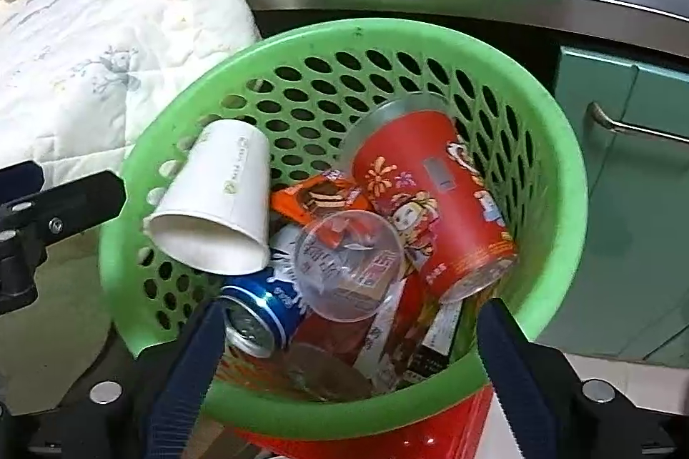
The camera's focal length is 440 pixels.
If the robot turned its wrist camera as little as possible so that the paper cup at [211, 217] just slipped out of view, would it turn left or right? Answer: Right
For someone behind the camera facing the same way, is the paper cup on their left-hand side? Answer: Yes
